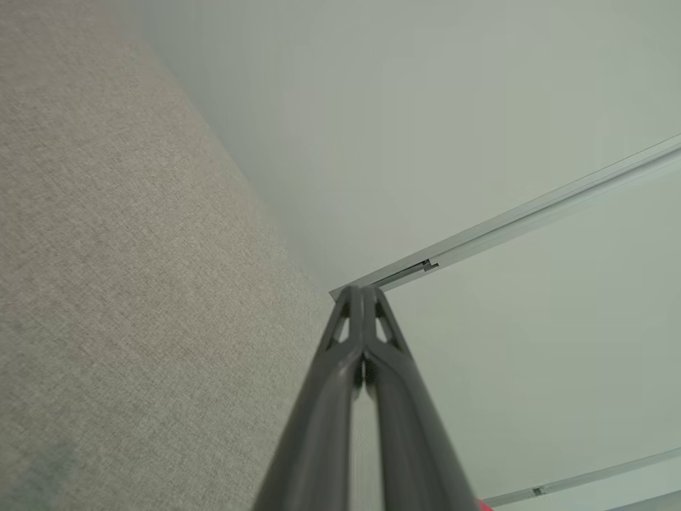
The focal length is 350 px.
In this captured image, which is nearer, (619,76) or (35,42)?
(35,42)

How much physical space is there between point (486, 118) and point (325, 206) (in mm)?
341

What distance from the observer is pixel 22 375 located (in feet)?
0.47

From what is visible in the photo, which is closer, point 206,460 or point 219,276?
point 206,460

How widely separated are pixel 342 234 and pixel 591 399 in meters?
0.89

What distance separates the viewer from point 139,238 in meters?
0.23

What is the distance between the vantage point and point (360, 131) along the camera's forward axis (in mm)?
641

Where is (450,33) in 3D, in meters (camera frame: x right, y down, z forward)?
(0.178, -0.362, 0.560)

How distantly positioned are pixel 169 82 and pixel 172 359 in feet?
0.97

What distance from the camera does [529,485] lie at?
115.0 cm

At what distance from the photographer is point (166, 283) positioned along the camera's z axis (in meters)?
0.23

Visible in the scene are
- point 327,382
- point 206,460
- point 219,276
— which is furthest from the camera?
point 219,276

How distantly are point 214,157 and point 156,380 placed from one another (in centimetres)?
25.6

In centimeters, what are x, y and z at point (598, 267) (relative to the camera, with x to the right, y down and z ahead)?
(59.4, 2.6, 74.8)

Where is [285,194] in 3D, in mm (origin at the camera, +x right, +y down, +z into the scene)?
(-106, -119, 704)

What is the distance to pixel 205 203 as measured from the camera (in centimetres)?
31.2

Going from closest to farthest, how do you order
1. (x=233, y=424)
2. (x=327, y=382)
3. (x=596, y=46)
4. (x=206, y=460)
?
(x=327, y=382), (x=206, y=460), (x=233, y=424), (x=596, y=46)

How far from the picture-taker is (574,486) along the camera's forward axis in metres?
1.16

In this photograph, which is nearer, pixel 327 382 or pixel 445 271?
pixel 327 382

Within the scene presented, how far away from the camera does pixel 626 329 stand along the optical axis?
2.690 feet

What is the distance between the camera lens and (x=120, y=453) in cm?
15.9

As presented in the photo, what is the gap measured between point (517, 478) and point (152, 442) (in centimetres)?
138.6

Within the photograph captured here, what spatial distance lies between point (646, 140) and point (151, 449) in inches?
34.10
